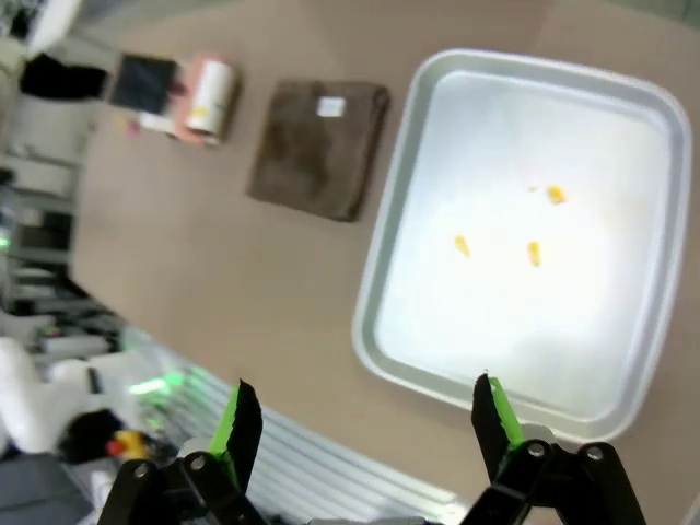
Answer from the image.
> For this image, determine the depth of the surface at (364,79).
17.7 in.
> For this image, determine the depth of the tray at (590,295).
13.1 in.
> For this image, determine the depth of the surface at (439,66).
15.3 in.
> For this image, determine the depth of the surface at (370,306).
16.4 in.
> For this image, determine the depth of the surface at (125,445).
31.9 in.
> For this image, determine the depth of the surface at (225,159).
21.4 in.
